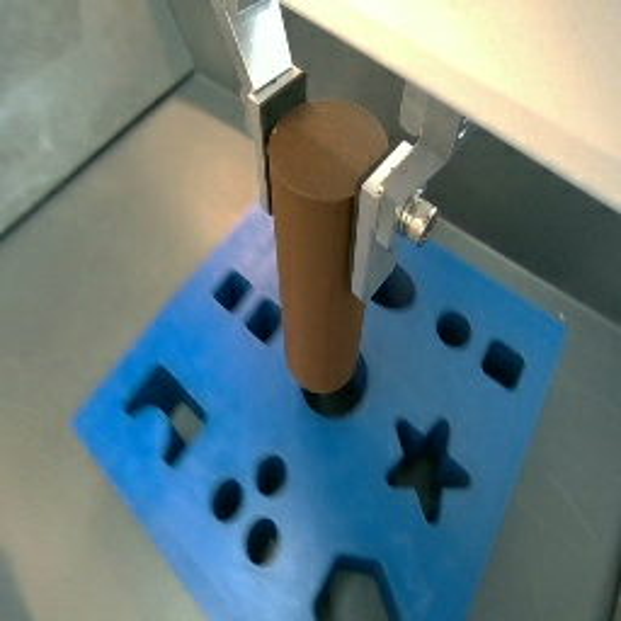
Roughly how far is the blue block @ (183, 389) from the spot at pixel (534, 406) in the actual scene, in centimeters? Digits only.
21.6
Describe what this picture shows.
A gripper with two metal fingers holds a brown cylinder over a blue board with variously shaped holes, on a grey surface.
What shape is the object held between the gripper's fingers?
A cylinder
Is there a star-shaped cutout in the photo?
Yes, there is.
